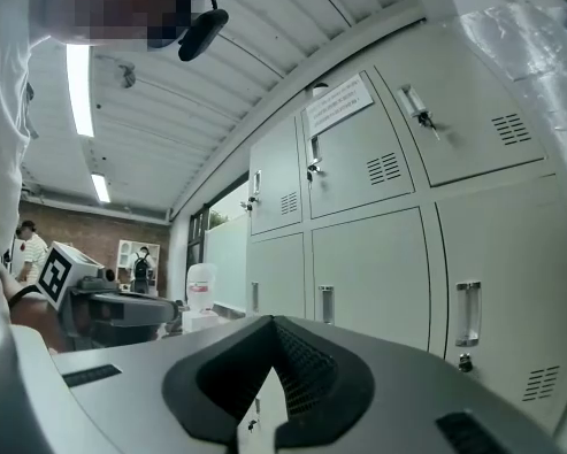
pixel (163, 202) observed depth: 144.0in
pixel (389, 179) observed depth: 13.3in
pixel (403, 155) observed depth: 12.6in
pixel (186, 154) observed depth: 87.1in
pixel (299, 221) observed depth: 19.9in
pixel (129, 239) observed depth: 132.9in
